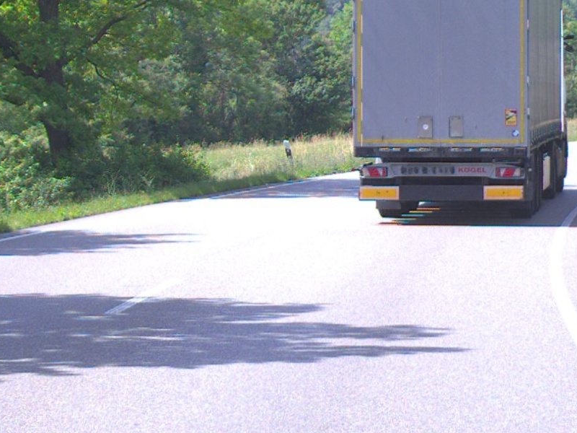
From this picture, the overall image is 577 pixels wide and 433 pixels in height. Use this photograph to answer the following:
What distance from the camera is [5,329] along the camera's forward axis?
18.4 metres

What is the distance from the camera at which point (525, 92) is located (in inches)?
1357

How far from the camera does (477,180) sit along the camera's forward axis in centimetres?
3760

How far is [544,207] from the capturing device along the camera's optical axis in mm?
36786

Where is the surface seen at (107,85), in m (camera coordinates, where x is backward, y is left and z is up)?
(-51.47, 3.77, 2.71)

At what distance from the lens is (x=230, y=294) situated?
72.0ft

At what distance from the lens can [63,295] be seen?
2186 centimetres

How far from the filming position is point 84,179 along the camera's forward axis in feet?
148

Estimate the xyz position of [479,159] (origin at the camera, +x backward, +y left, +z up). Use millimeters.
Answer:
(-38087, -2949, 867)

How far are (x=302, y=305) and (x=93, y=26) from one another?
1203 inches

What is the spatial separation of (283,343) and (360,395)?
3.31 m

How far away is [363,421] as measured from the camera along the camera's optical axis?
503 inches

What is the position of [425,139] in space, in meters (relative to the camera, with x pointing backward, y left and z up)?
(-34.76, -1.94, 1.08)

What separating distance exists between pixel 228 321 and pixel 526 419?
6.49 metres

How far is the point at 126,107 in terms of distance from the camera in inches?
2272
